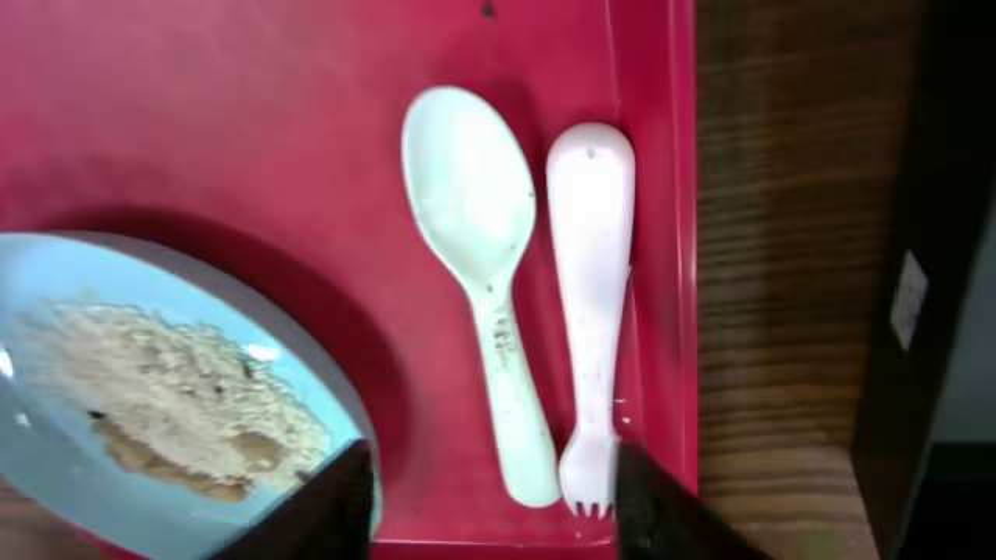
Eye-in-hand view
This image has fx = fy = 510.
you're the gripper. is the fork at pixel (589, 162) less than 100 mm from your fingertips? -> yes
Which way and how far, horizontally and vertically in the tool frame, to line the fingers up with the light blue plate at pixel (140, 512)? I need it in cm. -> 17.7 cm left, then 13.9 cm down
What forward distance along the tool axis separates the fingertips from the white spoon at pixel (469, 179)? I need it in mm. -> approx. 59 mm
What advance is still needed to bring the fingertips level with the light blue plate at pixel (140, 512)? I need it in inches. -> approx. 4.1 in
